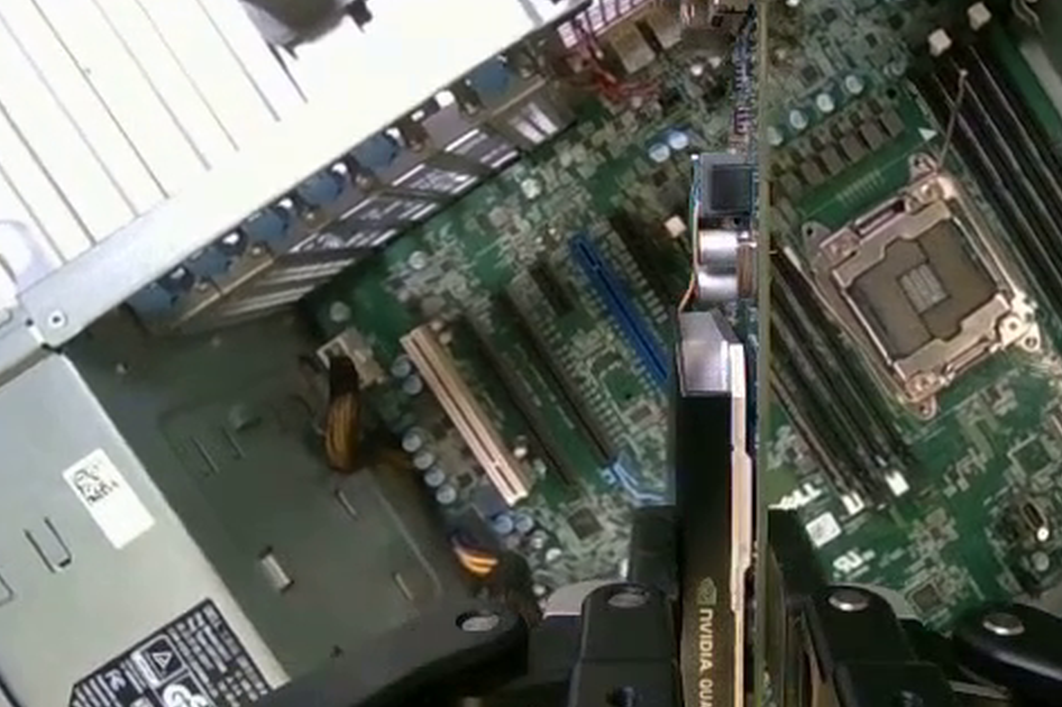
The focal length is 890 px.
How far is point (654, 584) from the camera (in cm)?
12.5
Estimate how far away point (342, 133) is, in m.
0.23
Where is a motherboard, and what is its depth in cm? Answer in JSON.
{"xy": [995, 393], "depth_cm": 39.1}
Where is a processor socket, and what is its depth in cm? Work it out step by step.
Location: (914, 277)
Edge pixels: (872, 211), (971, 367)
Apparent span = sqrt((971 - 872)**2 + (367 - 211)**2) = 185 px
Physical span ~ 8.1 cm
Distance from the camera = focal length * physical span / apparent span = 890 * 8.1 / 185 = 39.0 cm
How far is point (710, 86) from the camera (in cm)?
38.3
